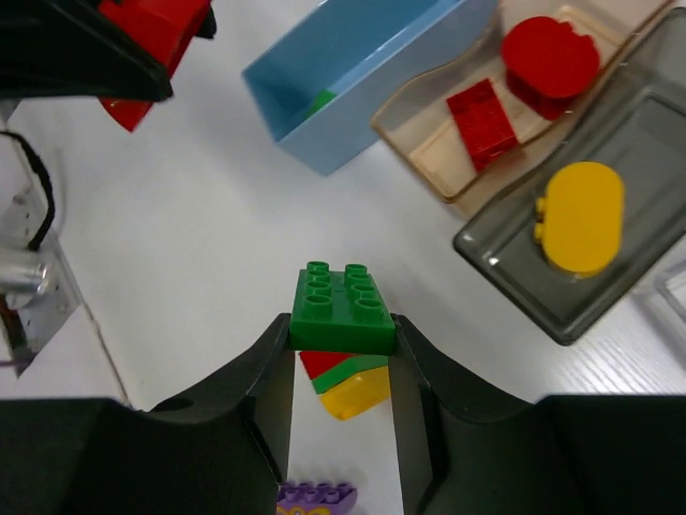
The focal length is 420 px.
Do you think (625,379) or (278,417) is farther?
(625,379)

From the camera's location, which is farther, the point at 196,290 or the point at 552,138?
the point at 196,290

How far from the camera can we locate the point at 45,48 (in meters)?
0.13

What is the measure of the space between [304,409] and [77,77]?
0.857 ft

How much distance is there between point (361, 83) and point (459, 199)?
0.10m

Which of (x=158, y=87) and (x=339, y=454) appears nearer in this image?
(x=158, y=87)

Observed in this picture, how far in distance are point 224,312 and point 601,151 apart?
0.31 metres

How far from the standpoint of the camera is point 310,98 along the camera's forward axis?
1.164 feet

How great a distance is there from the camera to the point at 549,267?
0.27 m

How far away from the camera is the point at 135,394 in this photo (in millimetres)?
402

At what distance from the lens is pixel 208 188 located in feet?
1.32

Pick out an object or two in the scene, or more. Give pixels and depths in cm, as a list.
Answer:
- blue bin (354, 64): 34.5 cm
- green brick (343, 304): 14.5 cm

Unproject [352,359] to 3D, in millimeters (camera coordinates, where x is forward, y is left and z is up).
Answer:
(251, -1, -58)

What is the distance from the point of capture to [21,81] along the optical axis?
139 millimetres

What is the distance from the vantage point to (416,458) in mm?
88

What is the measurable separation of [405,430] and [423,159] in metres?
0.24

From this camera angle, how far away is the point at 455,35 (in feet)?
0.86

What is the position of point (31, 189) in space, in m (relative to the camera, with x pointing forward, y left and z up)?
(0.521, 0.399, 0.091)
